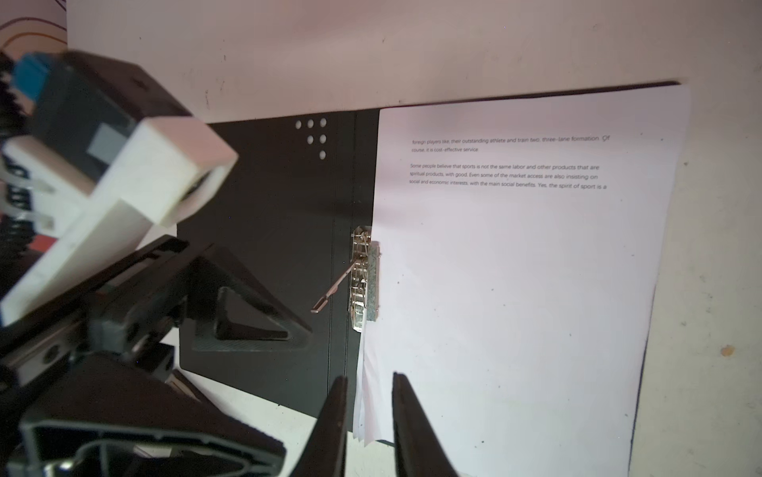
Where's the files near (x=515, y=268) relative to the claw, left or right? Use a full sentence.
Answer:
For alignment with the files near (x=515, y=268), the direction of travel is right.
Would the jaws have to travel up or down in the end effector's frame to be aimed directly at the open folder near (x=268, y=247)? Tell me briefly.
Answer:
You'd move down.
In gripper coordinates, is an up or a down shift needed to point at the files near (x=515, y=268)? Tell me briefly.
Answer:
Shift down.
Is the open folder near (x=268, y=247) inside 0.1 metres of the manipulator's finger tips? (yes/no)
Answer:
No
